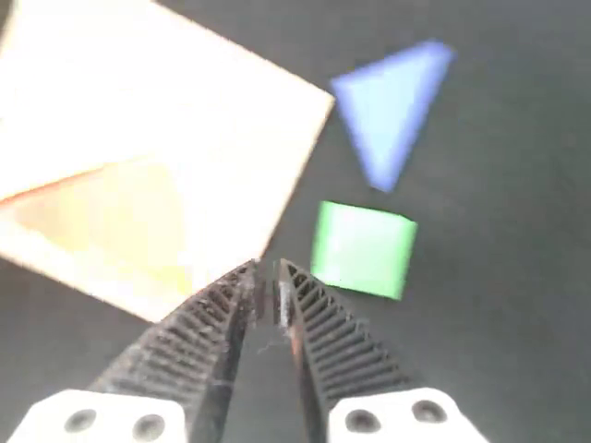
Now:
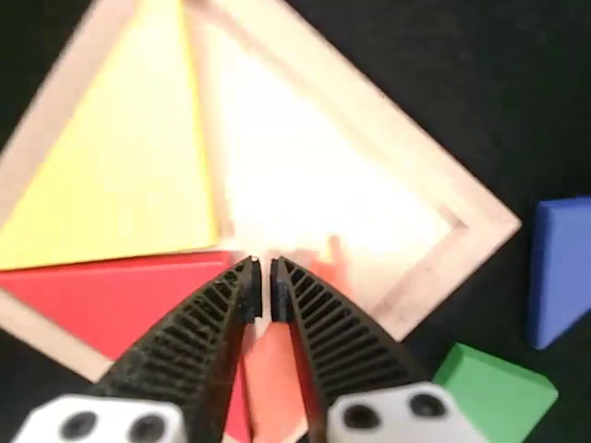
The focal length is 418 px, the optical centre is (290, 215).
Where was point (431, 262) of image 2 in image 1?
[281, 139]
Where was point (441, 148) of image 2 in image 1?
[265, 63]
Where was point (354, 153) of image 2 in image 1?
[208, 78]
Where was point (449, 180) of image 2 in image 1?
[272, 79]
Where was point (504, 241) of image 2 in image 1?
[330, 117]
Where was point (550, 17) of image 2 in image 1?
out of view
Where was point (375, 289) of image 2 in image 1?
[251, 171]
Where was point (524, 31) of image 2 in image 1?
out of view
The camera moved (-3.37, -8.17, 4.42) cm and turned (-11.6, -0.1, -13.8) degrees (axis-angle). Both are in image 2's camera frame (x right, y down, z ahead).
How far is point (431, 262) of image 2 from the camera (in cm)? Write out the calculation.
Same point in image 1: (281, 139)
Lens distortion: small
With the camera's turn undone = (281, 139) rotated by (11.6, 0.1, 13.8) degrees = (311, 48)
Shift in y = 48 - 262 = -214 px
Pixels from centre = 48 - 215 = -167 px
Depth = (focal length * move down - pixels from centre * move ahead) / shift = (418 * (-8.17) - (-167) * 4.42) / (-214) = (-3415.06 - (-738.14)) / (-214) = -2676.92 / (-214) = 12.5 cm
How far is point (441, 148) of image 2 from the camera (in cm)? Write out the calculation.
Same point in image 1: (265, 63)
Lens distortion: small
With the camera's turn undone = (265, 63) rotated by (11.6, 0.1, 13.8) degrees = (315, -43)
Shift in y = -43 - 148 = -191 px
Pixels from centre = -43 - 215 = -258 px
Depth = (focal length * move down - pixels from centre * move ahead) / shift = (418 * (-8.17) - (-258) * 4.42) / (-191) = (-3415.06 - (-1140.36)) / (-191) = -2274.7 / (-191) = 11.9 cm
